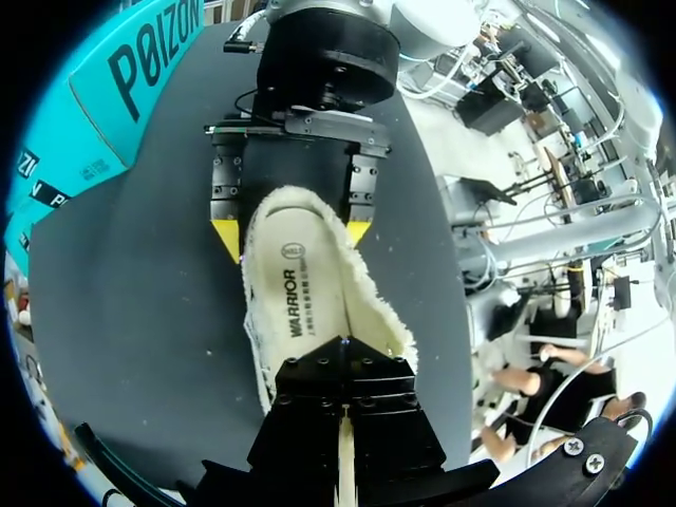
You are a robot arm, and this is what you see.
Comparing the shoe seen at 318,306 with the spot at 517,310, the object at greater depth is the spot at 517,310.
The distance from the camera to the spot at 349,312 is 15.1 centimetres.
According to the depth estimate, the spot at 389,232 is 23.1 centimetres from the camera.
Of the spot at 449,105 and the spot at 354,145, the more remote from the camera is the spot at 449,105.
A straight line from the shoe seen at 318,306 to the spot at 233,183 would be 10.3 centimetres long.
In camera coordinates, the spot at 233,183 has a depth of 12.7 centimetres.
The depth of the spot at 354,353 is 9.2 centimetres.
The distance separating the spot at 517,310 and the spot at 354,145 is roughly 100.6 centimetres.
